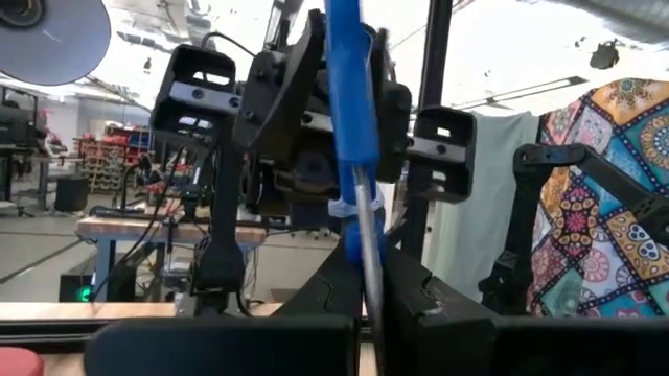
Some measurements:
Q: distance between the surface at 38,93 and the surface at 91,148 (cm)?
They're about 90.4 centimeters apart.
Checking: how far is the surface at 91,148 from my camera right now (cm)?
The depth is 433.2 centimeters.
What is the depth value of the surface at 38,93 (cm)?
About 421.0 centimeters.
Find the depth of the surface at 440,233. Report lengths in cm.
It's about 317.2 centimeters away.
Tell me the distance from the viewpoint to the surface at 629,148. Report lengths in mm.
It's about 1808 millimeters away.
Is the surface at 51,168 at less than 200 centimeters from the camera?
Nope
